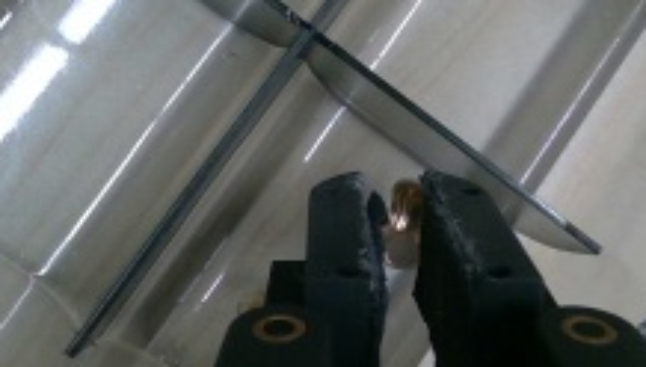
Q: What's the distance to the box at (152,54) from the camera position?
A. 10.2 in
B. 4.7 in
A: B
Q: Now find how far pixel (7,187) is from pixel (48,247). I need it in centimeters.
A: 1.3 cm
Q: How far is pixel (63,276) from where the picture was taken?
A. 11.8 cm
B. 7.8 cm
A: A
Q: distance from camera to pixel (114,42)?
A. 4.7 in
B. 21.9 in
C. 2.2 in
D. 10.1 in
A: A
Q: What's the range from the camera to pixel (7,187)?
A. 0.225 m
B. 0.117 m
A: B
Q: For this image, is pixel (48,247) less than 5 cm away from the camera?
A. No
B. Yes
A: A
